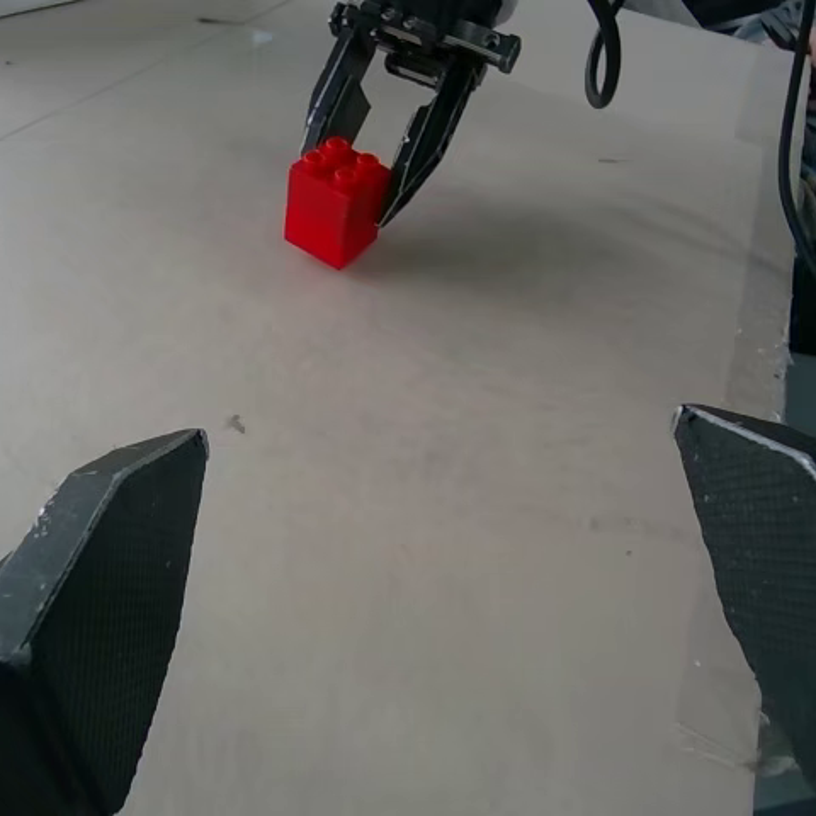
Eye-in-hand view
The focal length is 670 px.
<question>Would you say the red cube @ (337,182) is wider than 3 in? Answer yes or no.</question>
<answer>no</answer>
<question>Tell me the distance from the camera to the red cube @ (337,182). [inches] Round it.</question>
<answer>11</answer>
